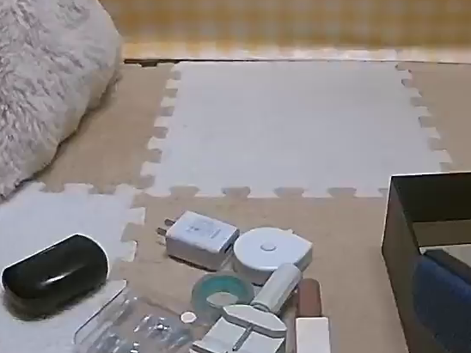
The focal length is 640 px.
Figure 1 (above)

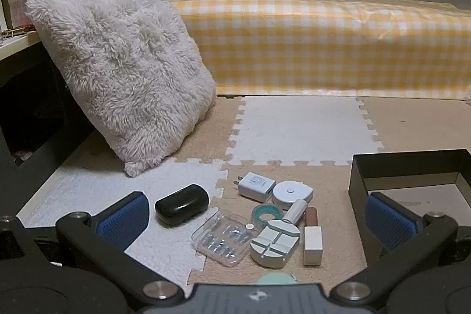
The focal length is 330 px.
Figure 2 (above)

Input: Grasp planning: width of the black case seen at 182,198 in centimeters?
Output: 4 cm
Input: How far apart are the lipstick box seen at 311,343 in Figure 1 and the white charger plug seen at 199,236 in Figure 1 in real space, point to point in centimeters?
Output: 14 cm
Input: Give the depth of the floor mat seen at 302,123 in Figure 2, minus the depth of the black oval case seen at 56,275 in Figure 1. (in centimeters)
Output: 26 cm
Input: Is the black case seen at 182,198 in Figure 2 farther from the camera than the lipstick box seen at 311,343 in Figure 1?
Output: yes
